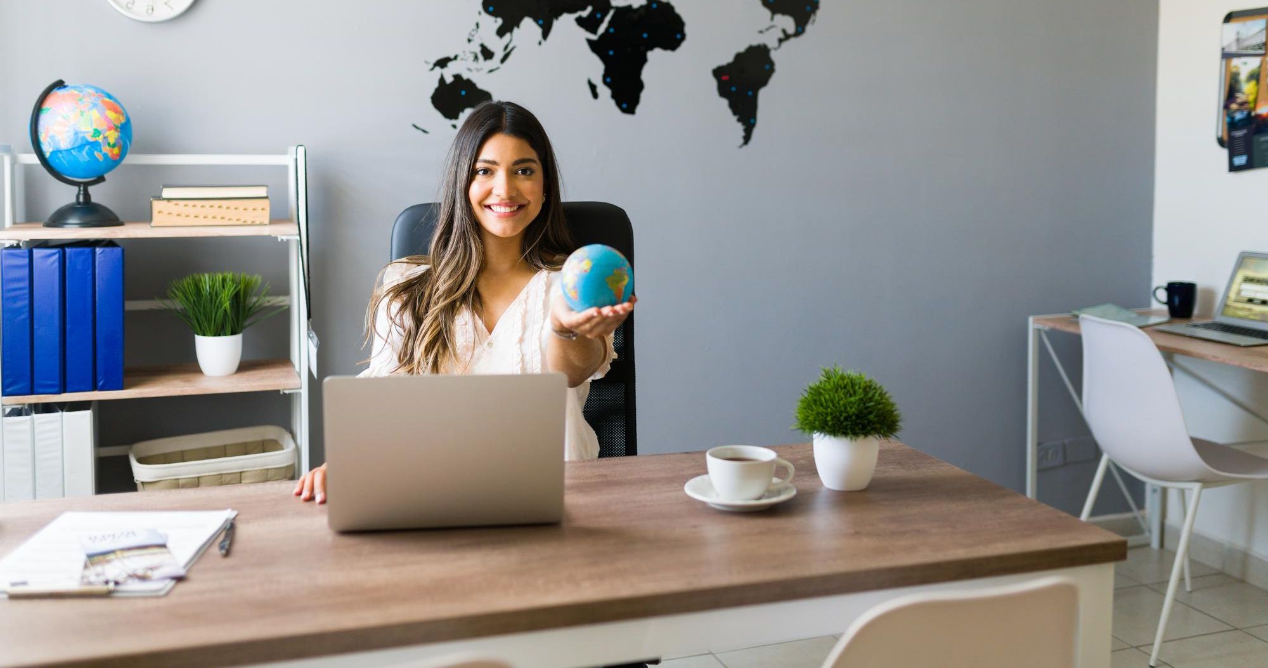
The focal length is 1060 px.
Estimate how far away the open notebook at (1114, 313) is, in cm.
327.7
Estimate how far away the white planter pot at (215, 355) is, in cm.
253.5
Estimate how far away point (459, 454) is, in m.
1.260
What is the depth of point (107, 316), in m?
2.398
